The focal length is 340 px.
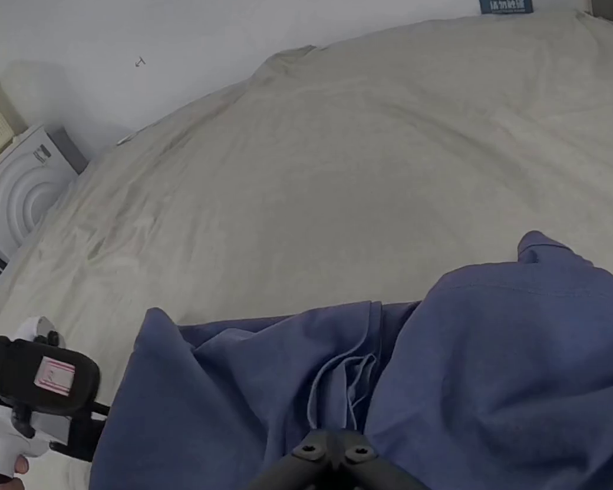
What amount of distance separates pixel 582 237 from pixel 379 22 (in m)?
0.992

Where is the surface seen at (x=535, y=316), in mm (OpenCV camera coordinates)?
(105, 31, 127)

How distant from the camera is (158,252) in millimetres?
409

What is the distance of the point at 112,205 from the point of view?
620mm

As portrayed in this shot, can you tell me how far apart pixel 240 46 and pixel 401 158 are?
3.170 ft

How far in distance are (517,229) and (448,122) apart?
0.613 ft

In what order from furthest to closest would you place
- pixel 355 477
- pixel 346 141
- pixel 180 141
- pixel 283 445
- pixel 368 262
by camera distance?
pixel 180 141, pixel 346 141, pixel 368 262, pixel 283 445, pixel 355 477

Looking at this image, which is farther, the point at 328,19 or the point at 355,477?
the point at 328,19

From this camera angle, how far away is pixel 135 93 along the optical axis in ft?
3.967

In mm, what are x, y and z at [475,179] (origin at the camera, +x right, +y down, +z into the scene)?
(155, -64, 281)

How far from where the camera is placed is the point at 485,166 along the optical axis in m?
0.287

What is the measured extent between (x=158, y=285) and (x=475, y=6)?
1.134 meters

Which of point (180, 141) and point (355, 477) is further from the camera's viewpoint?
point (180, 141)

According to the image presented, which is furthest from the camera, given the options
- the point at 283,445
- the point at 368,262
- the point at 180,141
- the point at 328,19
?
the point at 328,19

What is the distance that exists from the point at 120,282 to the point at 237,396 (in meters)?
0.303

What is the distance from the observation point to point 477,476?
100 mm

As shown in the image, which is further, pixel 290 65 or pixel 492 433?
pixel 290 65

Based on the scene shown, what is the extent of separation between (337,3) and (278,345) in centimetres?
108.1

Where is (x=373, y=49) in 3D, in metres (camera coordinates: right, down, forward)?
(0.152, -0.481, 0.723)

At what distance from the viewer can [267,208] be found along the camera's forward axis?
37.7 centimetres

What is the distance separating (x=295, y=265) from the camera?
0.297m

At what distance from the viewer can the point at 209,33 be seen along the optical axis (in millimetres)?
1009

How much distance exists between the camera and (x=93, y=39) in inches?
41.00
